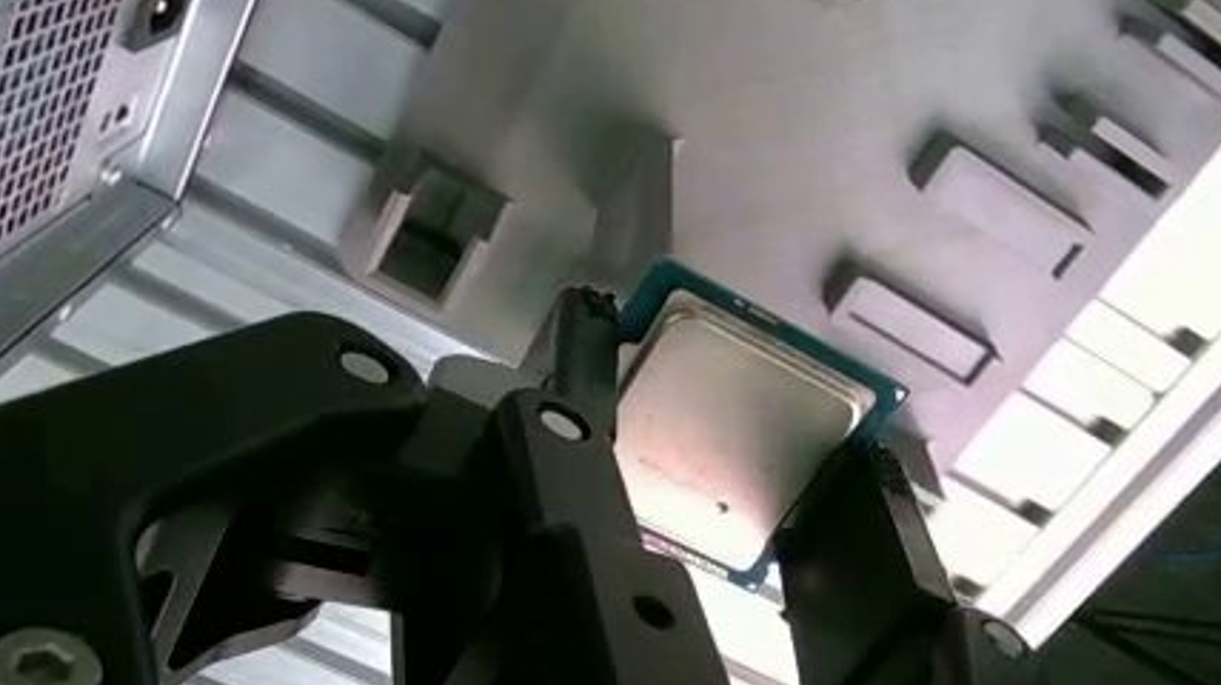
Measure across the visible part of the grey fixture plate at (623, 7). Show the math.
Real size ≈ 21.6 cm
Edge pixels: (449, 20), (1181, 186)
Size in pixels = √((1181 - 449)² + (186 - 20)²) = 751 px
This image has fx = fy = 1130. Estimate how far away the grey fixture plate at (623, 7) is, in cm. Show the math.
Distance = focal length × real size / size in pixels = 1130 × 21.6 / 751 = 32.5 cm
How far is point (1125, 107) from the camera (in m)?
0.33
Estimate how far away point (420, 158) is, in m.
0.34
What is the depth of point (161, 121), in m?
0.33
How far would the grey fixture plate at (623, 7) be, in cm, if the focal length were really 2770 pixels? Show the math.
Distance = focal length × real size / size in pixels = 2770 × 21.6 / 751 = 79.7 cm
